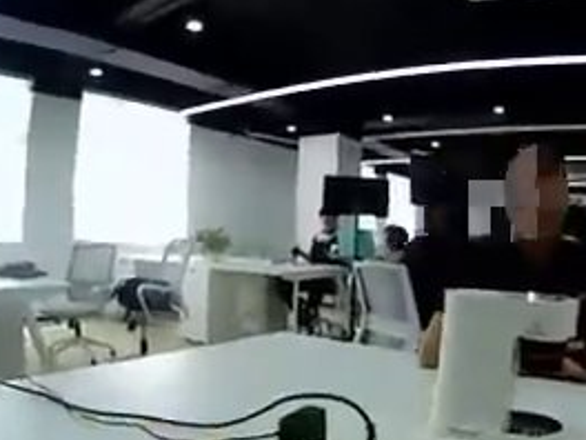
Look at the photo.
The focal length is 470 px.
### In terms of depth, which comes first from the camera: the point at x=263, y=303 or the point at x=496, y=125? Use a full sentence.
Between the point at x=263, y=303 and the point at x=496, y=125, the one more in the foreground is the point at x=263, y=303.

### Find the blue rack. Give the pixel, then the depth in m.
I can't tell, because I don't see any blue rack.

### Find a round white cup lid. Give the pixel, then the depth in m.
I can't spot any round white cup lid.

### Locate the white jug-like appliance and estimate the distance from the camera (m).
x=487, y=367, 0.61m

